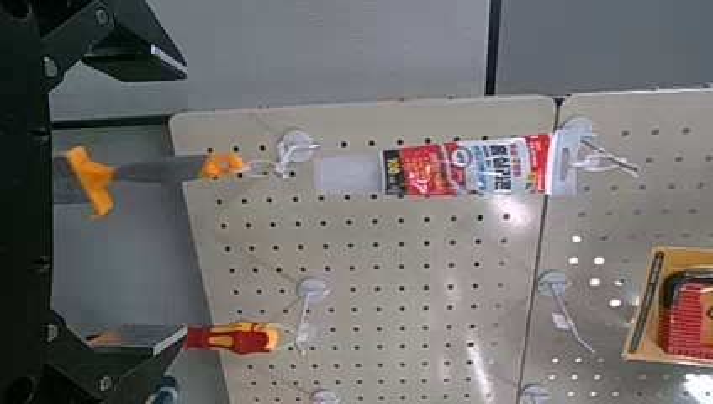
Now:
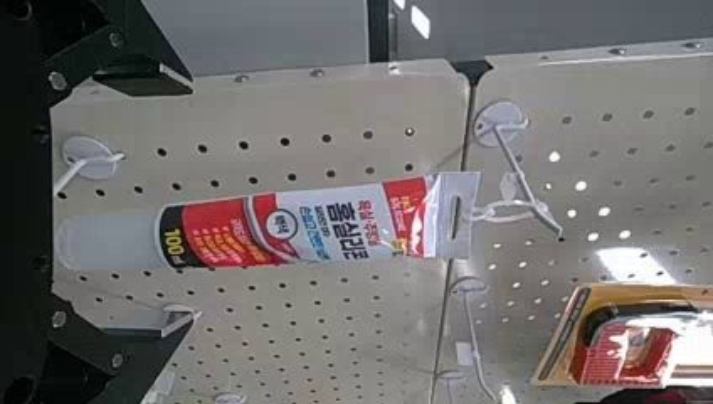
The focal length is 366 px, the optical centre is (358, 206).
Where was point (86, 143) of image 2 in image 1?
[299, 135]
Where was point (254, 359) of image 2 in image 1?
[359, 348]
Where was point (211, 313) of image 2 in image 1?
[336, 293]
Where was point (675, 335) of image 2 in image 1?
out of view
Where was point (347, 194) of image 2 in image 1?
[501, 141]
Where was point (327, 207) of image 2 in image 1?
[490, 147]
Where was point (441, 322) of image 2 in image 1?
[528, 319]
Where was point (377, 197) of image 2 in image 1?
[520, 142]
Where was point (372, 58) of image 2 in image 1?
[486, 93]
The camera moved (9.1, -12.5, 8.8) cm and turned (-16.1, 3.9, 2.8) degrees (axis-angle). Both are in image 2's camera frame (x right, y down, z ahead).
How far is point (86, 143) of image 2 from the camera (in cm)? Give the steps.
Match in image 1: (299, 135)
Lens distortion: small
Corrected for the turn = (299, 135) rotated by (16.1, -3.9, -2.8) degrees = (259, 21)
Parallax in x = 259 - 86 = 173 px
Pixels from centre = 259 - 358 = -99 px
Depth = (focal length * move right - pixels from centre * move ahead) / parallax = (366 * 9.1 - (-99) * 8.8) / 173 = (3330.6 - (-871.2)) / 173 = 4201.8 / 173 = 24.3 cm
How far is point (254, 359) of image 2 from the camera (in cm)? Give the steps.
Match in image 1: (359, 348)
Lens distortion: small
Corrected for the turn = (359, 348) rotated by (16.1, -3.9, -2.8) degrees = (339, 239)
Parallax in y = 239 - 359 = -120 px
Pixels from centre = 239 - 206 = 33 px
Depth = (focal length * move down - pixels from centre * move ahead) / parallax = (366 * (-12.5) - 33 * 8.8) / (-120) = (-4575 - 290.4) / (-120) = -4865.4 / (-120) = 40.5 cm
